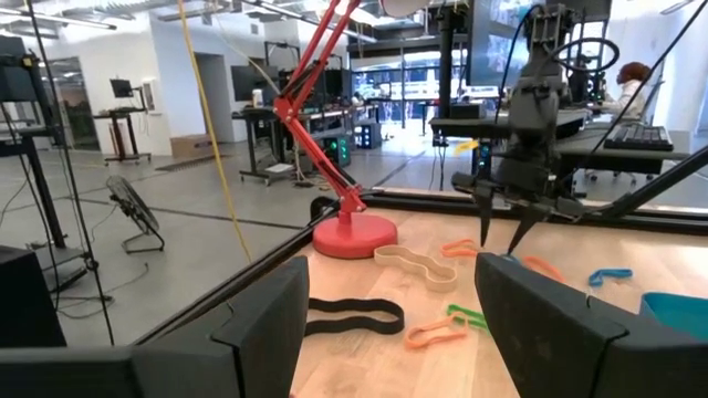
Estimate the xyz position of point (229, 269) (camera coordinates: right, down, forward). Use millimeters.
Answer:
(-811, 422, 2275)

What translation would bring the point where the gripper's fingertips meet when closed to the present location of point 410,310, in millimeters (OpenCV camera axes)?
(53, 107, 312)

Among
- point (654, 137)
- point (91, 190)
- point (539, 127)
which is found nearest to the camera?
point (539, 127)

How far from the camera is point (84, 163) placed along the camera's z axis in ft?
16.864

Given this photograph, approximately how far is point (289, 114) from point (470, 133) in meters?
0.865

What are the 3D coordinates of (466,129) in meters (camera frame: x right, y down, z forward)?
(0.399, -0.267, 1.309)

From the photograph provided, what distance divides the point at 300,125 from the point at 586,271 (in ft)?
1.626

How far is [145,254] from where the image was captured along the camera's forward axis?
2491 millimetres

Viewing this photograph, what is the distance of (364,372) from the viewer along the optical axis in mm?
329

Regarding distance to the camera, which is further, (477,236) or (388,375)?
(477,236)

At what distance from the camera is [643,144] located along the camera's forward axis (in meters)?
1.005

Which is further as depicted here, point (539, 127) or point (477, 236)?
point (477, 236)

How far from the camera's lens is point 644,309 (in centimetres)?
30.3

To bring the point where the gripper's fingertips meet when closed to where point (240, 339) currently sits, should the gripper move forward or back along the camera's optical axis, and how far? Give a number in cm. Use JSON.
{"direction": "back", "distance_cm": 5.0}

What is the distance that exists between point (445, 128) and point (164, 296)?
1712 millimetres

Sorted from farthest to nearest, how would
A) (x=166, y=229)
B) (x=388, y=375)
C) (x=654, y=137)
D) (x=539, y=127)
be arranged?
1. (x=166, y=229)
2. (x=654, y=137)
3. (x=539, y=127)
4. (x=388, y=375)

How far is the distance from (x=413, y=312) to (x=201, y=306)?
24.5 centimetres

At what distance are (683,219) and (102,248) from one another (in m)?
3.162

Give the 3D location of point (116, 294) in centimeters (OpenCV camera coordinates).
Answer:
(-133.7, 51.1, 197.5)

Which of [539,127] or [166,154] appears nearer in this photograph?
[539,127]

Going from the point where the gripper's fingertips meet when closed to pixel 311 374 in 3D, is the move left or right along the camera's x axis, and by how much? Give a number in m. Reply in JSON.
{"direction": "left", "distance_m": 0.052}

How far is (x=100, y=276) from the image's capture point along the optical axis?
7.147ft

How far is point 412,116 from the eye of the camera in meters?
4.824

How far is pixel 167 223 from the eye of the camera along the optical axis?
3081mm

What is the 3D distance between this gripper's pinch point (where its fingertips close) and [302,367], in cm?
27.3

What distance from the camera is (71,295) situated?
1.964 meters

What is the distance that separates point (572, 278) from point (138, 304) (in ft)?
6.774
